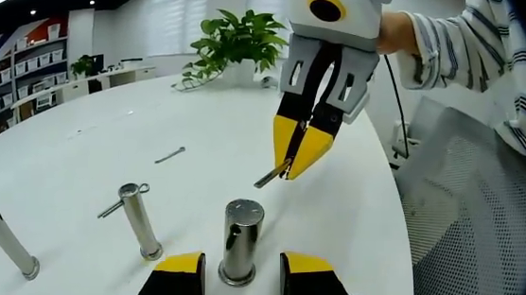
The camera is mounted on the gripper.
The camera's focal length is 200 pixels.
1. The upright metal pin less wide than 3 cm? Write 1 for yes and 0 for no.
1
